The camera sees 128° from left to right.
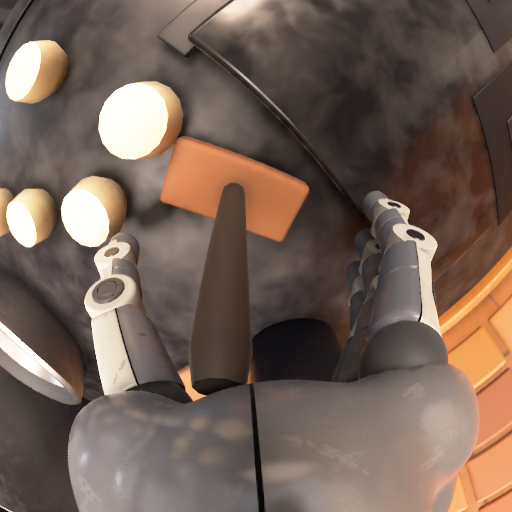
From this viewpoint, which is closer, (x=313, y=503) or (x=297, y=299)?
(x=313, y=503)

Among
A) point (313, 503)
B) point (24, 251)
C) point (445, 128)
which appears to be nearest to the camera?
point (313, 503)

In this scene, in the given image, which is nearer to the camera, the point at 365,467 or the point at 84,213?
the point at 365,467

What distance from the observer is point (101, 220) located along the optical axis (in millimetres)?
134

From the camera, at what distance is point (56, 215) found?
16.2 cm

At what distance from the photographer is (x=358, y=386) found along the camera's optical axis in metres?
0.035

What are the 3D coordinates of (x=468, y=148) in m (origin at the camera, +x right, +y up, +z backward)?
(0.200, 0.101, -0.131)

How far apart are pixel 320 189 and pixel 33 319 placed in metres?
0.374

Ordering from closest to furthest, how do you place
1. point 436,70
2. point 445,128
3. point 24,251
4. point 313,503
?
point 313,503, point 436,70, point 445,128, point 24,251

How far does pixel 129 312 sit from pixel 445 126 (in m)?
0.254

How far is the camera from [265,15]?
8.6 cm

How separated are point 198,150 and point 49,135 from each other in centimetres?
14.9

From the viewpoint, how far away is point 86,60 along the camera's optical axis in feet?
0.311

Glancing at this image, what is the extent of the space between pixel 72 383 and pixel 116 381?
1.028ft

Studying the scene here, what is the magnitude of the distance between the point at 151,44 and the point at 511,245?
1.837 feet

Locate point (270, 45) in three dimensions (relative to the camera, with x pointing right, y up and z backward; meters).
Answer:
(0.009, 0.130, -0.099)

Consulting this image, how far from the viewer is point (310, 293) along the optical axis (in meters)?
0.235

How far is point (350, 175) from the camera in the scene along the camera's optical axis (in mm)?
151

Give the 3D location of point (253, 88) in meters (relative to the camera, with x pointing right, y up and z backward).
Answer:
(-0.002, 0.105, -0.116)

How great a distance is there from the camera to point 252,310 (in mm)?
244

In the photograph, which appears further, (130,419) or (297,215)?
(297,215)

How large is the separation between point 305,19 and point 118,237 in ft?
0.640

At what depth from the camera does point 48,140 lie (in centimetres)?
12.4
